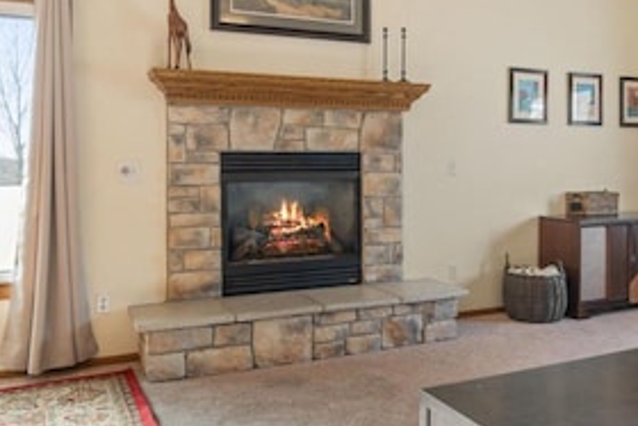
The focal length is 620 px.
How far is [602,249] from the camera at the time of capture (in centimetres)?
478

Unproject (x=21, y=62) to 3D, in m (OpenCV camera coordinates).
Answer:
(-1.71, -0.89, 3.67)

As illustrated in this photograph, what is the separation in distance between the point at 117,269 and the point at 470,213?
259cm

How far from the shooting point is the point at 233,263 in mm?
4132

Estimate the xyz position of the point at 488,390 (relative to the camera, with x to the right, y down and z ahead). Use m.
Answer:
(0.56, 0.56, 2.04)

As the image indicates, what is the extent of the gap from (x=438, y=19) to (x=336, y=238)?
1.83 metres

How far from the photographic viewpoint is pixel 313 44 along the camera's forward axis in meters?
4.22

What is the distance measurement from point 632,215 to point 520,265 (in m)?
1.09

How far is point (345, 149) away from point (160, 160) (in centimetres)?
123

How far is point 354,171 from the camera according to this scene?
436 cm

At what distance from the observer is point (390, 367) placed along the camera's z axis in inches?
145

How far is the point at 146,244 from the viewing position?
3.94m

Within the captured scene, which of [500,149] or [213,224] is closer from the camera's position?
[213,224]

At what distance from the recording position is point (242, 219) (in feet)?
13.7

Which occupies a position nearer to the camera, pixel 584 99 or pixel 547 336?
pixel 547 336

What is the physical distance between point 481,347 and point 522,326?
0.63m

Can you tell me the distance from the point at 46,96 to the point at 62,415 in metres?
1.65

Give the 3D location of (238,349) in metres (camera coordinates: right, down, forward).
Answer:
(-0.44, 0.76, 3.69)

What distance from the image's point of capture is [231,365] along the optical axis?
3.68 metres

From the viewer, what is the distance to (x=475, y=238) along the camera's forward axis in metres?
4.85
